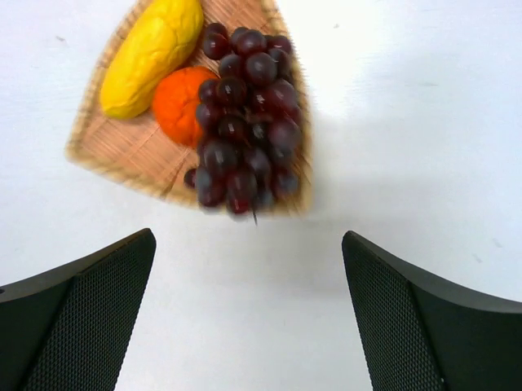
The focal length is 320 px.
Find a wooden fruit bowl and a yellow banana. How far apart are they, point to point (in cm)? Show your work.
Wooden fruit bowl: pixel (122, 151), depth ≈ 32.9 cm
Yellow banana: pixel (152, 52), depth ≈ 26.3 cm
Gap in the image plane ≈ 8.9 cm
Depth gap = 32.9 - 26.3 = 6.6 cm
Distance = √(gap in the image plane² + depth gap²) = √(8.9² + 6.6²) = 11.1 cm
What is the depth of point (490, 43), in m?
0.278
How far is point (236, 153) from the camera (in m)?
0.238
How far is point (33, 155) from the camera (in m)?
0.363
